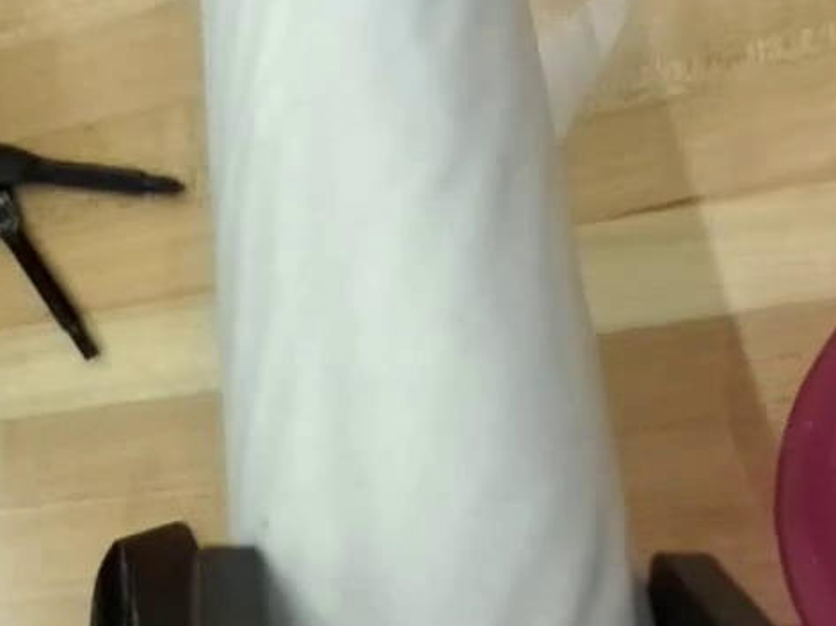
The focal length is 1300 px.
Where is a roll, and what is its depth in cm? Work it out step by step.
Location: (418, 441)
Opposite edges: (226, 436), (596, 366)
Size in pixels = √((596 - 226)² + (436 - 366)²) = 377 px
Actual size ≈ 4.7 cm
Depth = focal length · actual size / size in pixels = 1300 · 4.7 / 377 = 16.2 cm
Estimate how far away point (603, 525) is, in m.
0.153
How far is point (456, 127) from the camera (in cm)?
16.3
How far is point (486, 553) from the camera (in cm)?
14.5
